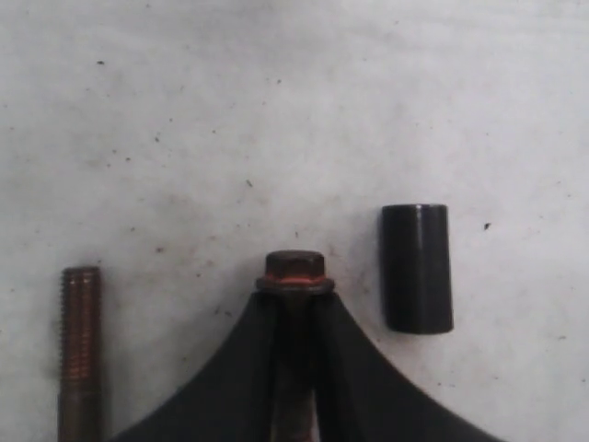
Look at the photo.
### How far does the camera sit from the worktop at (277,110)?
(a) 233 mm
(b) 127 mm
b

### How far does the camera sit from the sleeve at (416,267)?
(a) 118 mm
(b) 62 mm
a

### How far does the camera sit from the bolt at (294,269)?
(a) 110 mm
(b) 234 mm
a

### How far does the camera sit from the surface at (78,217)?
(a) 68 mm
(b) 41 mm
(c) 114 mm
c

